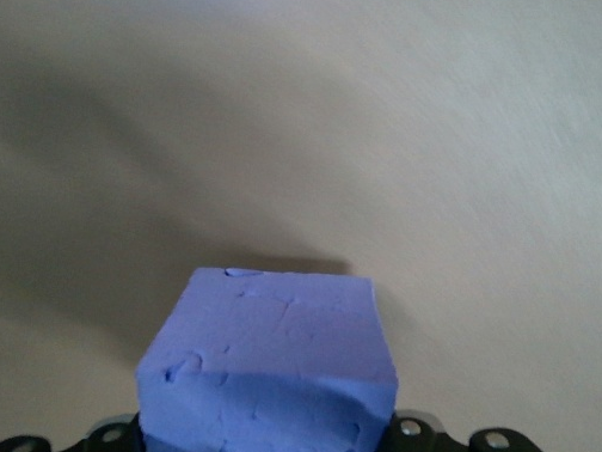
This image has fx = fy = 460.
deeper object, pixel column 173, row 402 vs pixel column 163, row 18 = Pixel column 163, row 18
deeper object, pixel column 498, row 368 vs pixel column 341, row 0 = Pixel column 498, row 368
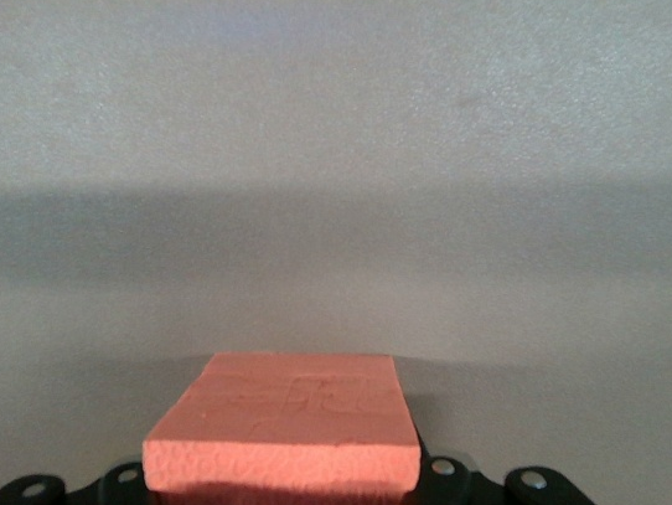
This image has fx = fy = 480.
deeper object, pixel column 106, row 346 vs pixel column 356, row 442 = Pixel column 106, row 346
